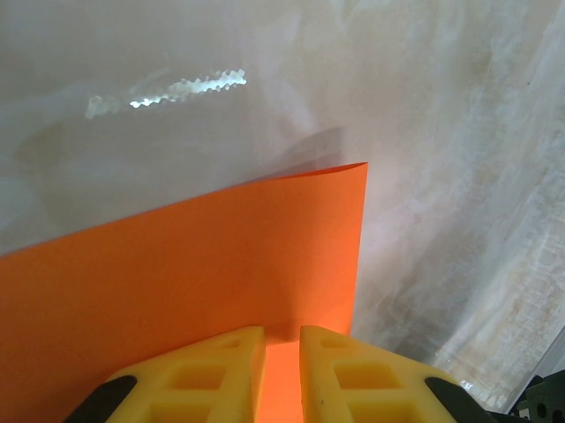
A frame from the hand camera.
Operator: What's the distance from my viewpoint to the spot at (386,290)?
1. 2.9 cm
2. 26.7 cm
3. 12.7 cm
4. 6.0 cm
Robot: 3
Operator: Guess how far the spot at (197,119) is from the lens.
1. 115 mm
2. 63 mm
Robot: 2
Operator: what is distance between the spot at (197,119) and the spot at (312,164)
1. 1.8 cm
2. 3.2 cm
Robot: 2
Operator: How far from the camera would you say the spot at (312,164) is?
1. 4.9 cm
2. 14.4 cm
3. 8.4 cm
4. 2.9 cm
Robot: 3
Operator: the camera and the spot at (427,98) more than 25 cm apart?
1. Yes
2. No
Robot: 2
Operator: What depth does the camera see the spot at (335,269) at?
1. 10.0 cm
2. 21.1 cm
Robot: 1
